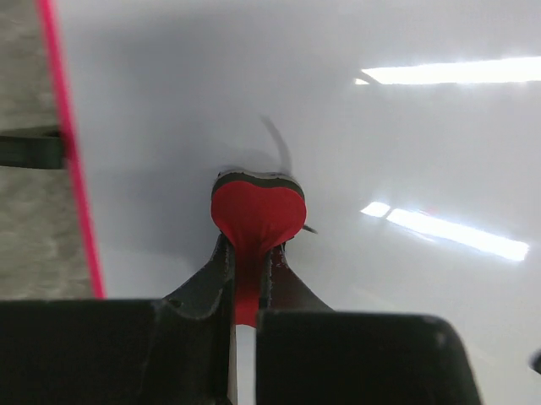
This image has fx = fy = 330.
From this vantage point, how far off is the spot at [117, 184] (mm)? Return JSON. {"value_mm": 154}
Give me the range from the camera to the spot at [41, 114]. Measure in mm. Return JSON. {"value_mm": 157}
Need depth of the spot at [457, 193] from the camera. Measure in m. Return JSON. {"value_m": 0.144}
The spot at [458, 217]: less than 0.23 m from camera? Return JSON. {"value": true}
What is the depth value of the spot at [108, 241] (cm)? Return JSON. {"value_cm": 16.4}
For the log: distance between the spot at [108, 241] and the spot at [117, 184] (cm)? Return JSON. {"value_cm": 3.1}
